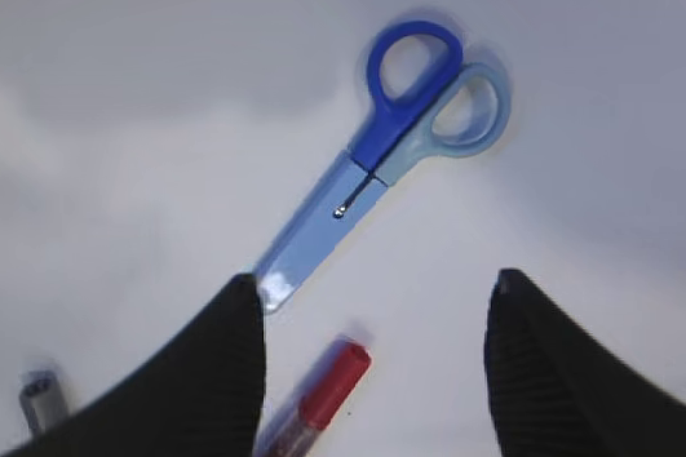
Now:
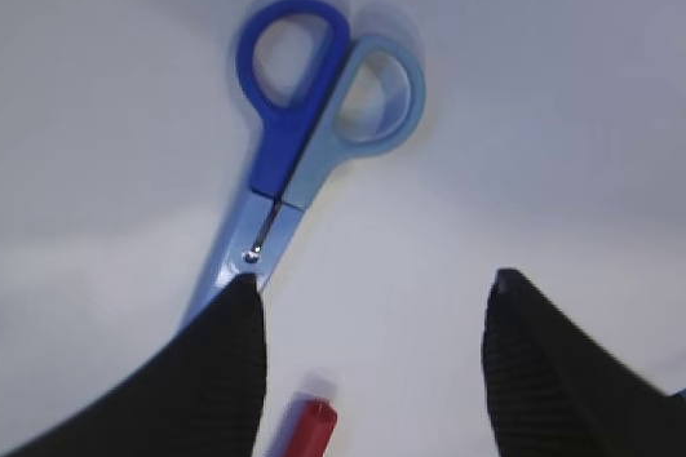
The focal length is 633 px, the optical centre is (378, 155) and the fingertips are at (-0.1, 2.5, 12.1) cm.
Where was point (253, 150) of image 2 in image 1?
[360, 129]
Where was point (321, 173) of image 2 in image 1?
[410, 161]
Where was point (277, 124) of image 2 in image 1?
[386, 114]
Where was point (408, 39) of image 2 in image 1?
[505, 73]
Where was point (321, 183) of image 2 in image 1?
[408, 169]
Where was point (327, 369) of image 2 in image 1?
[370, 320]
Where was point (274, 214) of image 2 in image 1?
[365, 184]
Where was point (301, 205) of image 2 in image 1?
[388, 182]
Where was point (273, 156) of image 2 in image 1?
[376, 138]
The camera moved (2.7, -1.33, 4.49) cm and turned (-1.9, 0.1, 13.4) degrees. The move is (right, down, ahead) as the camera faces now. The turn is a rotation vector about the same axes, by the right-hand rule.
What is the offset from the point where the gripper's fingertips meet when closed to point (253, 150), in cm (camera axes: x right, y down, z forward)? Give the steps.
Same point in image 1: (360, 129)
Lens distortion: small
Corrected for the turn = (360, 129) rotated by (1.9, -0.1, -13.4) degrees = (351, 113)
Parallax in x = 351 - 253 = 98 px
Pixels from centre = 351 - 378 = -27 px
Depth = (focal length * move right - pixels from centre * move ahead) / parallax = (633 * 2.7 - (-27) * 4.49) / 98 = (1709.1 - (-121.23)) / 98 = 1830.33 / 98 = 18.7 cm
Right of the camera = (x - centre x) * depth / focal length = (253 - 378) * 18.7 / 633 = -3.7 cm
Down from the camera = (y - centre y) * depth / focal length = (150 - 155) * 18.7 / 633 = -0.1 cm
Offset = (right, down, depth) - fingertips = (-3.7, -0.1, 18.7) - (-0.1, 2.5, 12.1) = (-3.6, -2.6, 6.6) cm
Would the fingertips close on that exact spot? no
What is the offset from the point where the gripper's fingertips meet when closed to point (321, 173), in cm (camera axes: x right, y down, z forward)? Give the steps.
Same point in image 1: (410, 161)
Lens distortion: small
Corrected for the turn = (410, 161) rotated by (1.9, -0.1, -13.4) degrees = (407, 133)
Parallax in x = 407 - 321 = 86 px
Pixels from centre = 407 - 378 = 29 px
Depth = (focal length * move right - pixels from centre * move ahead) / parallax = (633 * 2.7 - 29 * 4.49) / 86 = (1709.1 - 130.21) / 86 = 1578.89 / 86 = 18.4 cm
Right of the camera = (x - centre x) * depth / focal length = (321 - 378) * 18.4 / 633 = -1.7 cm
Down from the camera = (y - centre y) * depth / focal length = (173 - 155) * 18.4 / 633 = 0.5 cm
Offset = (right, down, depth) - fingertips = (-1.7, 0.5, 18.4) - (-0.1, 2.5, 12.1) = (-1.6, -2.0, 6.3) cm
Would the fingertips close on that exact spot? no
